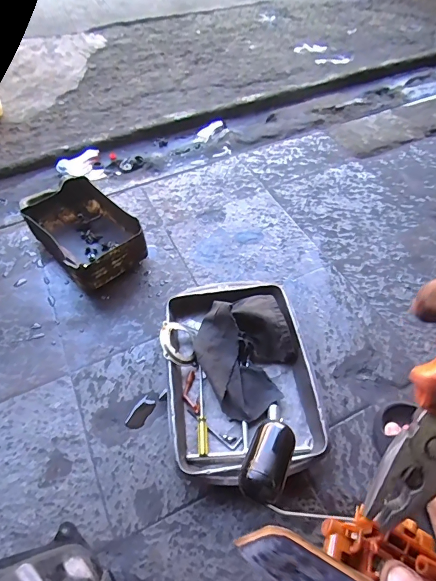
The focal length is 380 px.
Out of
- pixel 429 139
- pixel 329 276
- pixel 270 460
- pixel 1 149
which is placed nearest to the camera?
pixel 270 460

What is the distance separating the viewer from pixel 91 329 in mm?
763

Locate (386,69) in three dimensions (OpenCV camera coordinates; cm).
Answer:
(64.3, -84.8, 144.8)

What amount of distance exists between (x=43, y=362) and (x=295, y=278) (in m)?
0.54

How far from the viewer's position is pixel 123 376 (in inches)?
27.50

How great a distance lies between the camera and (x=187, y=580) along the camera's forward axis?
51.7cm

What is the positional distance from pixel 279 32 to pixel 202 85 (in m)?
0.69

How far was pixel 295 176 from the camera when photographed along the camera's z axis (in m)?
1.02

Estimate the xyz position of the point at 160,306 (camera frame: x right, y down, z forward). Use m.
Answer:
(-0.120, 0.033, 0.787)

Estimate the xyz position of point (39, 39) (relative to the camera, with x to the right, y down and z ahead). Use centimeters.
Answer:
(-83.3, -117.1, 176.6)

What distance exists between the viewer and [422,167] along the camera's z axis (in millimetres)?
1025

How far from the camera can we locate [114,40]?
5.804 feet

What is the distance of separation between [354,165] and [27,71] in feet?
4.60

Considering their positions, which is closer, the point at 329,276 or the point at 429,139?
the point at 329,276

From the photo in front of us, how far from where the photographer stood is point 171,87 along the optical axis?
4.758ft

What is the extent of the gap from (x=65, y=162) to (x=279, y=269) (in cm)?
78.8

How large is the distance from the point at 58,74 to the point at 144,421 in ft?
5.00

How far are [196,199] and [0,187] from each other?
600 mm

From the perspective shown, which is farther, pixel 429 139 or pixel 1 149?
pixel 1 149

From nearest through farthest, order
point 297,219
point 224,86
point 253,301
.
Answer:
point 253,301, point 297,219, point 224,86

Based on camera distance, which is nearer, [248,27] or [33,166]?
[33,166]

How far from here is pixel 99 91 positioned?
1475 mm

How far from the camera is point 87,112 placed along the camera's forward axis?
1355mm
